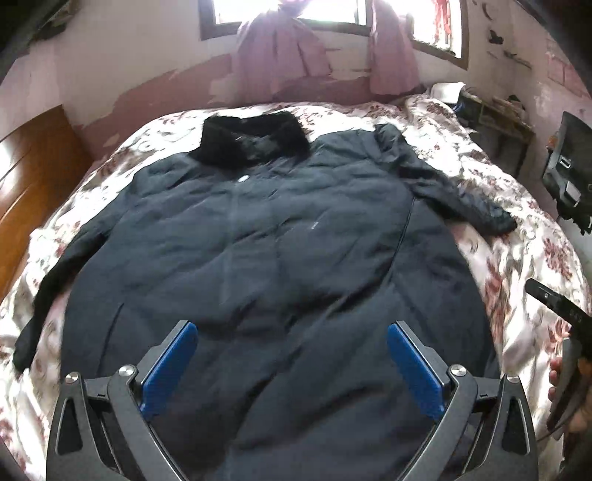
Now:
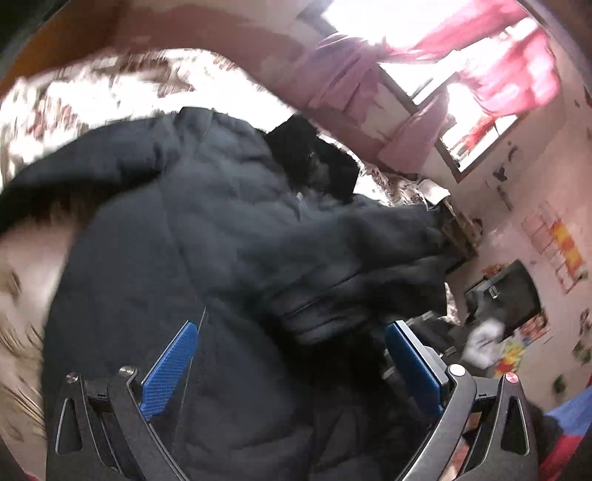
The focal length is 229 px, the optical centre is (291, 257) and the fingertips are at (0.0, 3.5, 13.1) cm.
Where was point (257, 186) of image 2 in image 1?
[183, 197]
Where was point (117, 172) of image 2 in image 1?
[83, 246]
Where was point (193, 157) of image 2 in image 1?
[130, 209]
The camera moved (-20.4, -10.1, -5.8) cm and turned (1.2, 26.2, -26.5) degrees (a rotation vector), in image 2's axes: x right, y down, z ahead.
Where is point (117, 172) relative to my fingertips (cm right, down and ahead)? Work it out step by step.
In image 1: (83, 246)
Lens distortion: too large to triangulate
Depth by eye ≈ 14.0 cm
Right of the camera ≈ -14.5 cm
Down from the camera ≈ -7.1 cm
From the fingertips = (right, down, depth) − fingertips = (-14.5, -7.1, 14.0) − (0.0, 3.5, 13.1) = (-14.5, -10.6, 0.9) cm
Between the fingers? no
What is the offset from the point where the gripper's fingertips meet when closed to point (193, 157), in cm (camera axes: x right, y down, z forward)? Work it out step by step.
In image 1: (130, 209)
Lens distortion: too large to triangulate
Depth by eye ≈ 23.5 cm
Right of the camera ≈ -11.6 cm
Down from the camera ≈ -11.8 cm
From the fingertips = (right, down, depth) − fingertips = (-11.6, -11.8, 23.5) − (0.0, 3.5, 13.1) = (-11.6, -15.3, 10.4) cm
Between the fingers? no
